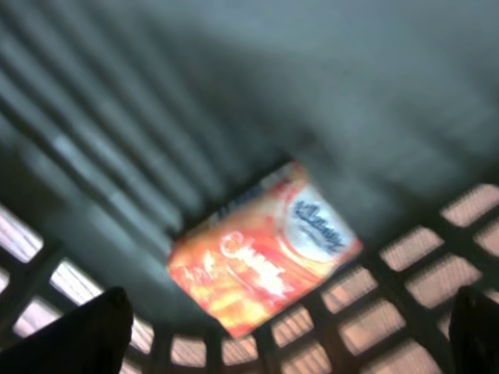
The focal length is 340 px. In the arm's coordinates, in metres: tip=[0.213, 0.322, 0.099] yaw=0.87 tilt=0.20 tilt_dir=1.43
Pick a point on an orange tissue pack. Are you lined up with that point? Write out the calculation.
Orange tissue pack: at (259, 255)
Where the gripper would land: (250, 223)
Error right in the picture: about 0.004 m
Error up in the picture: about -0.014 m
Picture right, in the arm's axes = (cos(yaw), sin(yaw)) = (cos(0.87), sin(0.87)) = (0.645, 0.764)
Picture up, in the arm's axes = (-sin(yaw), cos(yaw)) = (-0.764, 0.645)
Move = error right * picture right + error up * picture up = 0.004 * (0.645, 0.764) + (-0.014) * (-0.764, 0.645) = (0.013, -0.006) m
Target = tip + move = (0.213, 0.322) + (0.013, -0.006) = (0.226, 0.316) m
Length of the move = sqrt(0.013^2 + (-0.006)^2) = 0.014 m
Lined up (within 0.02 m)? 0.014 < 0.02, so yes
